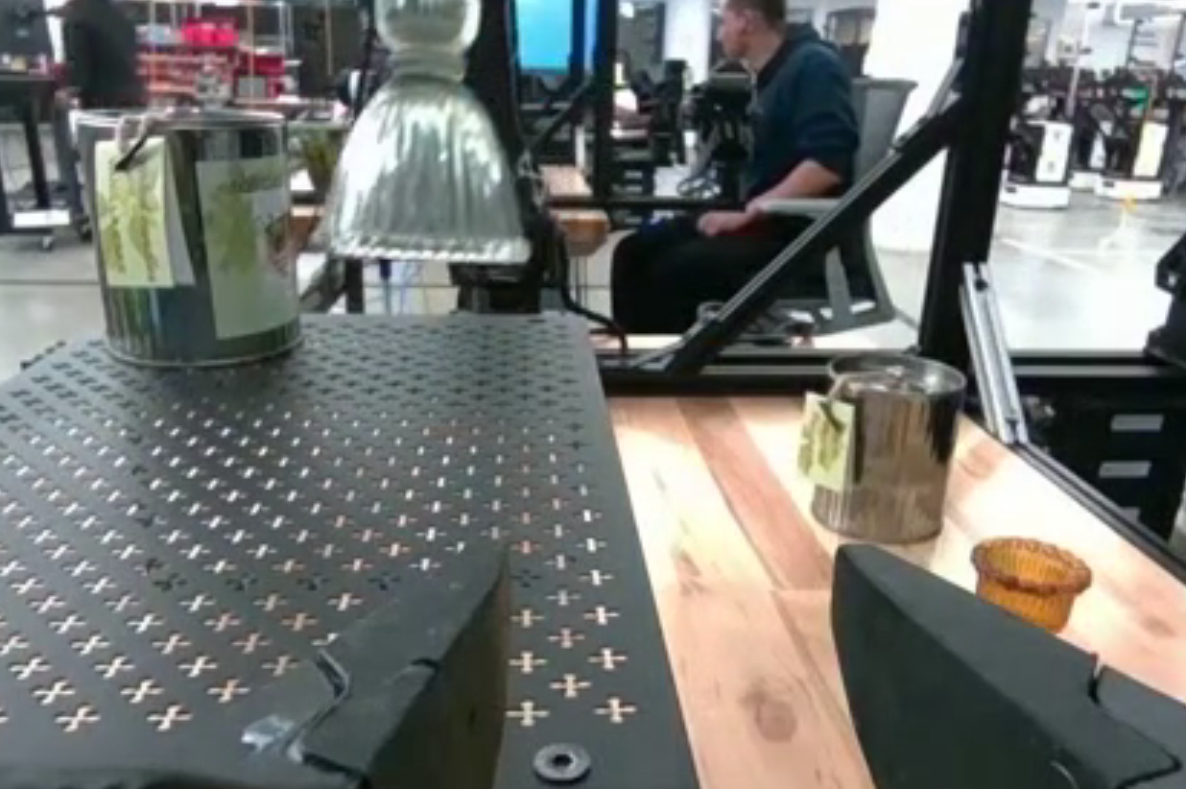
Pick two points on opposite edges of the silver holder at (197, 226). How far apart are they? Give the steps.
Actual span ≈ 7.3 cm
Edge pixels: (95, 243), (293, 233)
Span in pixels = √((293 − 95)² + (243 − 233)²) = 198 px
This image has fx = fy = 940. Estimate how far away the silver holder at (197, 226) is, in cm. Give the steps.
Depth = focal length × actual span ÷ span in pixels = 940 × 7.3 ÷ 198 = 34.7 cm
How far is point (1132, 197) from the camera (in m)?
3.905
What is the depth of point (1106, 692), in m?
0.070
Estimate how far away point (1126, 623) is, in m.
0.456
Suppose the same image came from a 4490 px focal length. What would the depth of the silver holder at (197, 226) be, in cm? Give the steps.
Depth = focal length × actual span ÷ span in pixels = 4490 × 7.3 ÷ 198 = 165.5 cm
